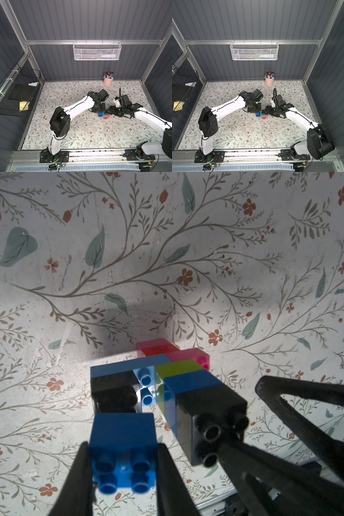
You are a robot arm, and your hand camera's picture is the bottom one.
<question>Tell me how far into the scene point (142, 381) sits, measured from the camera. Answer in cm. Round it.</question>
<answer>Its depth is about 14 cm.</answer>
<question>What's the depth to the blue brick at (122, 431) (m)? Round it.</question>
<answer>I'd say 0.09 m.</answer>
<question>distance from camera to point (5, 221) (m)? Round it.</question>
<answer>It's roughly 0.12 m from the lens.</answer>
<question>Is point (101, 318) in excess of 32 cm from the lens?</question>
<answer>No.</answer>
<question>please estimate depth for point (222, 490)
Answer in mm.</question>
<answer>Somewhere near 327 mm.</answer>
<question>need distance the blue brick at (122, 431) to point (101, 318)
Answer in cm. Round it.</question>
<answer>It's about 11 cm.</answer>
